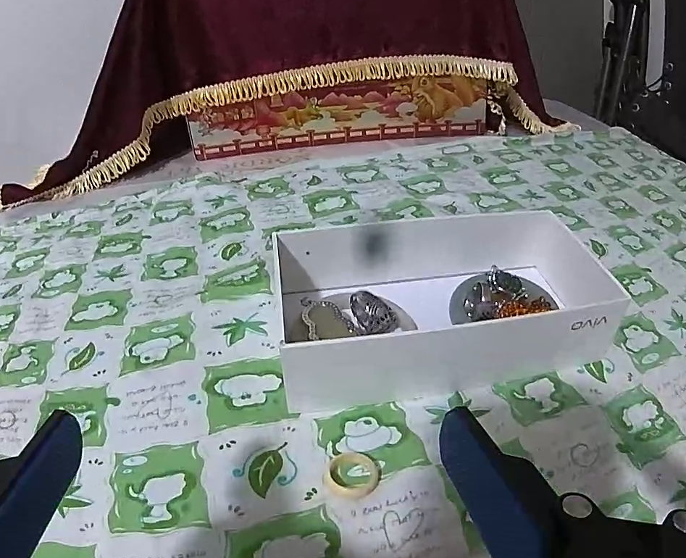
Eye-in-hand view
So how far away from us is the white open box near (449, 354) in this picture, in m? About 0.196 m
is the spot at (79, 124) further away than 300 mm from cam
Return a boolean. True
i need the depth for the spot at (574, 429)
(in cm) About 18.9 cm
